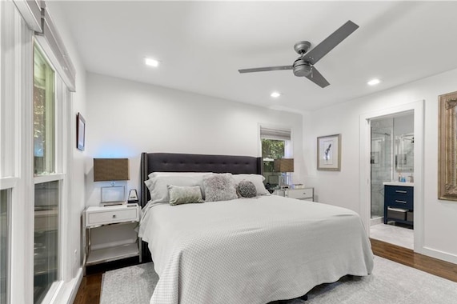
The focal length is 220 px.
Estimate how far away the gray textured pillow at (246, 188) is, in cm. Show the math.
Endpoints: (236, 189), (256, 189)
Actual size: about 29.9 cm
Size in the image = 256 - 236 = 20 px
Depth = focal length * actual size / size in the image = 220 * 29.9 / 20 = 328.9 cm
